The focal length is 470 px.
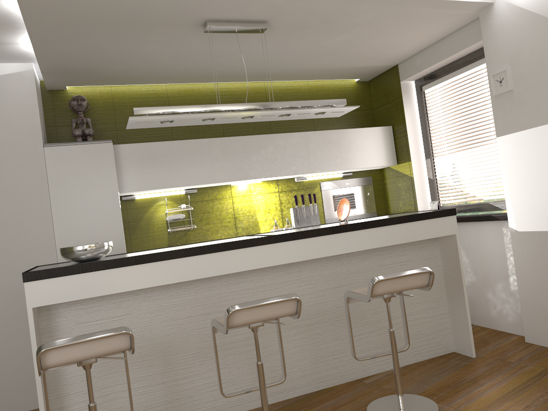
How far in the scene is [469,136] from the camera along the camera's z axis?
14.7 feet

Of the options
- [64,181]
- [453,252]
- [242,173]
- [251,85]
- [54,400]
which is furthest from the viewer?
[251,85]

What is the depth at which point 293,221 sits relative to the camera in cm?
496

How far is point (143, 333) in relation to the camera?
9.68 feet

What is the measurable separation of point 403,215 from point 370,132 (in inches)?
74.7

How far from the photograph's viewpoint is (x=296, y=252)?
123 inches

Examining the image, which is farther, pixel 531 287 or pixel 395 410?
pixel 531 287

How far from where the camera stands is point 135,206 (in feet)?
14.9

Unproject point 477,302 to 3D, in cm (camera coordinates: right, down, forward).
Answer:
(187, 89, 437)

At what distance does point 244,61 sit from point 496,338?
10.6 feet

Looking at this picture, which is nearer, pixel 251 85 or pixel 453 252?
pixel 453 252

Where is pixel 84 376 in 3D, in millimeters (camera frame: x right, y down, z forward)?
(-1126, 1015, 2817)

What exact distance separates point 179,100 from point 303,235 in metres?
2.34

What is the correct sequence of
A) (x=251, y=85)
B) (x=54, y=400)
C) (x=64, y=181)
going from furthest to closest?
(x=251, y=85), (x=64, y=181), (x=54, y=400)

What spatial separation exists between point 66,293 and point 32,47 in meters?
2.04

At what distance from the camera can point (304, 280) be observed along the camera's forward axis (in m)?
3.35

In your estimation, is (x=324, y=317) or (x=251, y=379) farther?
(x=324, y=317)

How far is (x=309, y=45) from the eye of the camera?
408 cm

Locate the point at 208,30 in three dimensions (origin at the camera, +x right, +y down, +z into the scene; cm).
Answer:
(-46, -125, 337)

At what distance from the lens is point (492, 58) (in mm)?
3751

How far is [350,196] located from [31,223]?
3.21m

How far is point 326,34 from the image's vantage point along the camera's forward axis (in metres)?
3.87

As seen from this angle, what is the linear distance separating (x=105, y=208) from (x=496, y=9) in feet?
11.5
